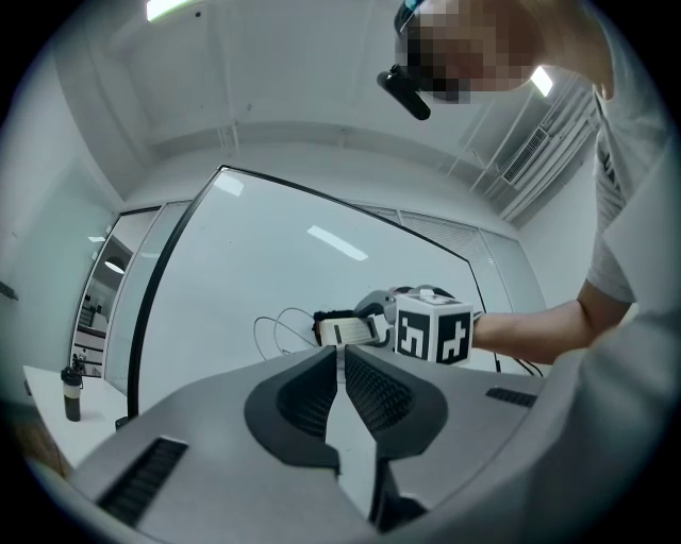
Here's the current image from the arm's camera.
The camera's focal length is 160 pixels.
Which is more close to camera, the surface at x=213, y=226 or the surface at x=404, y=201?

The surface at x=213, y=226.

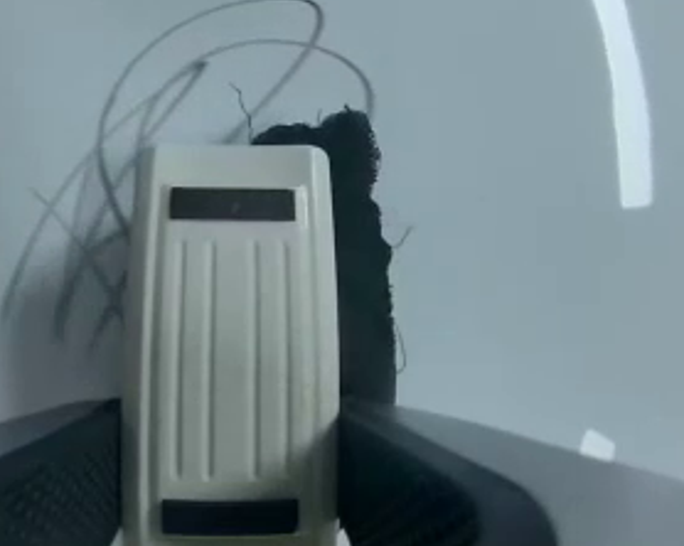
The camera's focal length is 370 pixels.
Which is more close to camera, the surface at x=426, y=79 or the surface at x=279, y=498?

The surface at x=279, y=498.

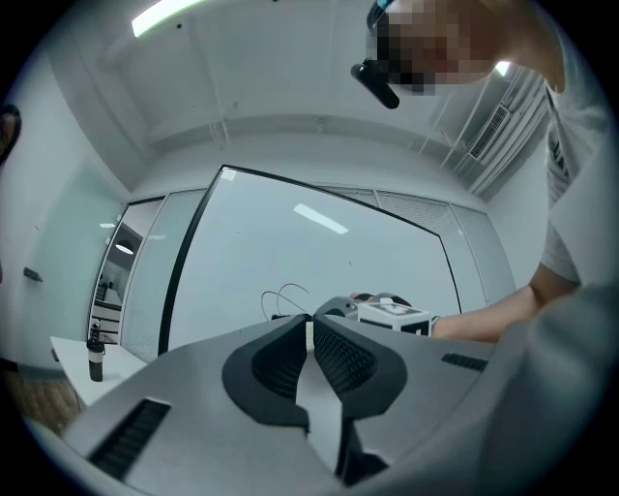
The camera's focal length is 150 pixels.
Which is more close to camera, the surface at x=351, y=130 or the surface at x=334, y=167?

The surface at x=334, y=167.

